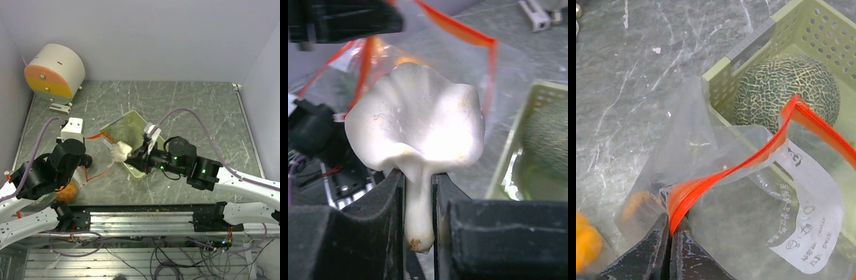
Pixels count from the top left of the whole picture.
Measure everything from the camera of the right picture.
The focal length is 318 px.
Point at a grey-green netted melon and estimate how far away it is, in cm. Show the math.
Position in the image: (786, 85)
Endpoints: (735, 98), (836, 85)
Size in the image = √((836 − 735)² + (98 − 85)²) = 102 px
True size ≈ 11.1 cm
Depth = focal length × true size ÷ size in the image = 318 × 11.1 ÷ 102 = 34.6 cm
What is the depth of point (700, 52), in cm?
47.7
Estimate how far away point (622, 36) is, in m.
0.49
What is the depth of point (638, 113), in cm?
45.4
